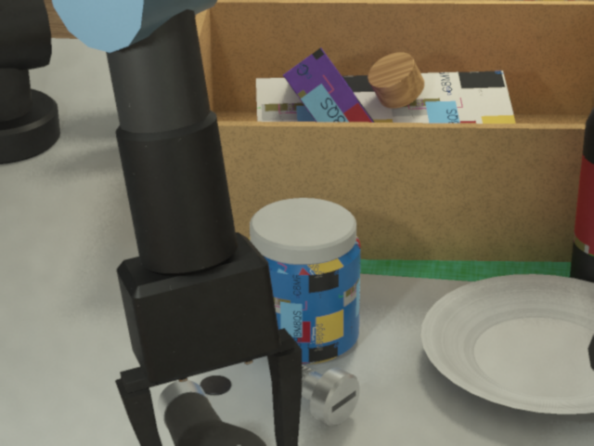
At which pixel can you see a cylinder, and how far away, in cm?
[396, 80], 117.1 cm

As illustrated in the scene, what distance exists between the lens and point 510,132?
1.052 meters

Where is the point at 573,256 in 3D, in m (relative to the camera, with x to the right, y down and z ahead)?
(0.218, 0.027, 1.059)

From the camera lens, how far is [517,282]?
3.434ft

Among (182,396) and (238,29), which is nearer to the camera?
(182,396)

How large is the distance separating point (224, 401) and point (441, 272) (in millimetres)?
242

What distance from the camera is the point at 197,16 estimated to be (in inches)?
50.44

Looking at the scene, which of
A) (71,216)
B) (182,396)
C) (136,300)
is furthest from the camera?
(71,216)

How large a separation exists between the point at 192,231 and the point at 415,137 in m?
0.452

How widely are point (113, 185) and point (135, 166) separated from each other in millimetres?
617

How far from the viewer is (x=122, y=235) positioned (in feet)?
3.782

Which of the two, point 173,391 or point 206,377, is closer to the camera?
point 173,391

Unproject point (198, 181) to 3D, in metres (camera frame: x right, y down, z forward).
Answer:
(-0.046, -0.019, 0.628)

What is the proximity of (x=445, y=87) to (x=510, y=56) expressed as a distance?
143 millimetres

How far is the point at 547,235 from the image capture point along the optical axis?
1095 millimetres

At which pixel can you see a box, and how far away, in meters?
(325, 91), 1.117 meters

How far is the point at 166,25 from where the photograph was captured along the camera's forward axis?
0.603 metres

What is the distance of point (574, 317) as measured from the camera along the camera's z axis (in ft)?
3.352

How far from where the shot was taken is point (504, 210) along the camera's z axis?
1.085 m
